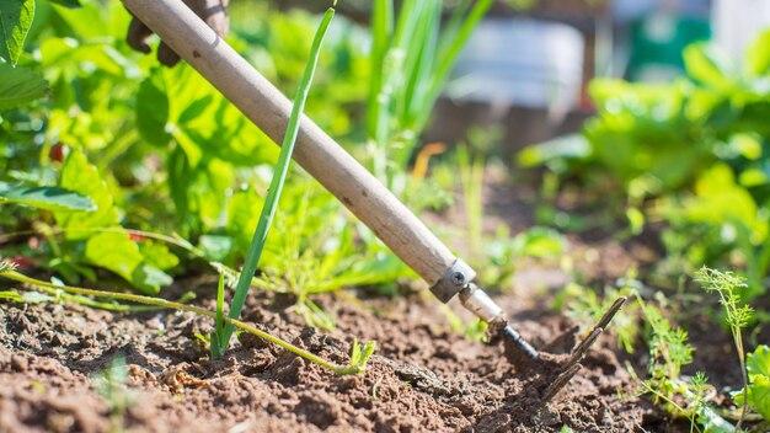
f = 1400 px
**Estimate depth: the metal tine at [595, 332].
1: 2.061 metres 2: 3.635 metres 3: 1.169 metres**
3

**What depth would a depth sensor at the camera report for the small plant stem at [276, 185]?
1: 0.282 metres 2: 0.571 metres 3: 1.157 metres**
3

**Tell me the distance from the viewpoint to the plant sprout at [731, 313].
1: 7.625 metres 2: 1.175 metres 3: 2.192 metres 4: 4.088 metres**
2

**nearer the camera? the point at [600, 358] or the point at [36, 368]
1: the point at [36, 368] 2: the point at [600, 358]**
1

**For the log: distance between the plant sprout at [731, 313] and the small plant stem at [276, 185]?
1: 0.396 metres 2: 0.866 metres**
1

